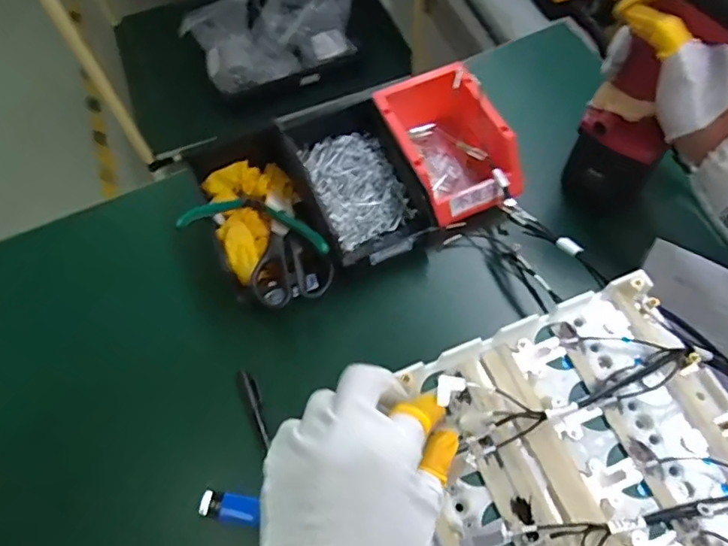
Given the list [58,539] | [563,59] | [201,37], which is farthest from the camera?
[201,37]

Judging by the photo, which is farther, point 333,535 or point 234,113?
point 234,113

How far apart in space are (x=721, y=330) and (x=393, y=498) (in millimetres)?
440

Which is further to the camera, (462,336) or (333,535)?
(462,336)

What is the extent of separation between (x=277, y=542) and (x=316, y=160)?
0.420 meters

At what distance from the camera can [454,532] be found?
1.036ft

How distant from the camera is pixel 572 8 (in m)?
0.774

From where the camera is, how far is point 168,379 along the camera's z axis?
644mm

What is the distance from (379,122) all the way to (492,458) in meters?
0.370

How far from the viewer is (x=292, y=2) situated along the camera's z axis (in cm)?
153.5

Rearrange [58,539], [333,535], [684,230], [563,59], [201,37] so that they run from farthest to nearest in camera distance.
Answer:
[201,37] > [563,59] > [684,230] > [58,539] > [333,535]

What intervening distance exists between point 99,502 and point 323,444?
40.0 cm

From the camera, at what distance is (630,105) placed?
492 mm

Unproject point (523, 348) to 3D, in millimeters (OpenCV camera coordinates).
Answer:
(107, 51, 363)

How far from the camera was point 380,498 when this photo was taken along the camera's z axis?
246mm

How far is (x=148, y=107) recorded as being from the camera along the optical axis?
1.525 m

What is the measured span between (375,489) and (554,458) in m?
0.140

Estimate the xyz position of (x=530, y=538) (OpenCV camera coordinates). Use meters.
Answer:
(0.095, 0.153, 0.311)

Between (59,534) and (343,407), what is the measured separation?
1.300ft

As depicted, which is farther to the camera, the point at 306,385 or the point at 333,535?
the point at 306,385

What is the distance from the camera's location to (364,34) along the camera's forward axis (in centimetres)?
166.5

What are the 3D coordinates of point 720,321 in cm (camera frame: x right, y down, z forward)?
(35.0, 4.8, 53.3)

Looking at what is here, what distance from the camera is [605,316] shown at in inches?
15.04
